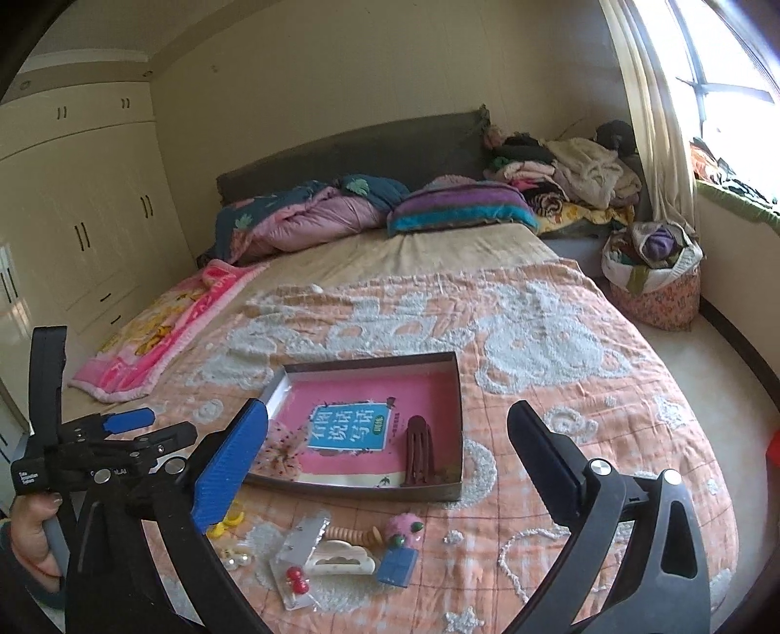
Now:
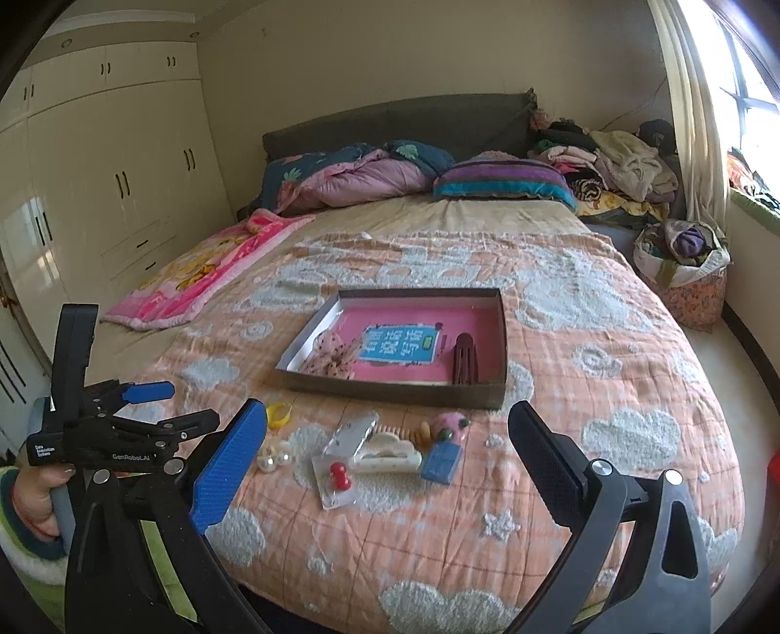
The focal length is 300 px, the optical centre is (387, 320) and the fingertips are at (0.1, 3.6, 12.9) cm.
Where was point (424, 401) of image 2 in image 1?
[376, 497]
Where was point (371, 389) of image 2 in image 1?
[319, 490]
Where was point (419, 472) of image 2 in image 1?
[374, 577]
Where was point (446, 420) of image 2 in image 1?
[397, 525]
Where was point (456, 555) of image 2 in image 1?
out of view
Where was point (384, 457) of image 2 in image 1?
[337, 563]
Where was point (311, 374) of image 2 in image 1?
[257, 473]
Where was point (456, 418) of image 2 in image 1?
[408, 522]
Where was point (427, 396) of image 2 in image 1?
[377, 495]
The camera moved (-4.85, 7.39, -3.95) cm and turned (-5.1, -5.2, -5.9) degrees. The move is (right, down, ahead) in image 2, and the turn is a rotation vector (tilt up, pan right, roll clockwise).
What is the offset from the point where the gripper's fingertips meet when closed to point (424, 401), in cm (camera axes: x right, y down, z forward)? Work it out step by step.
Match in image 1: (376, 497)
Lens distortion: too large to triangulate
Depth ≈ 34.5 cm
Right of the camera ≈ 4.4 cm
Down from the camera ≈ 9.6 cm
From the fingertips = (right, down, depth) - fingertips = (4.4, 9.6, 34.5) - (0.1, 3.6, 12.9) = (4.3, 6.0, 21.6) cm
Is that point where the fingertips would close? no
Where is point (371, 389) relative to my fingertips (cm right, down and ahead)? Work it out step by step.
Match in image 1: (319, 490)
Lens distortion: too large to triangulate
Depth ≈ 35.5 cm
Right of the camera ≈ -1.9 cm
Down from the camera ≈ 8.4 cm
From the fingertips = (right, down, depth) - fingertips = (-1.9, 8.4, 35.5) - (0.1, 3.6, 12.9) = (-2.0, 4.8, 22.6) cm
Is that point where the fingertips would close? no
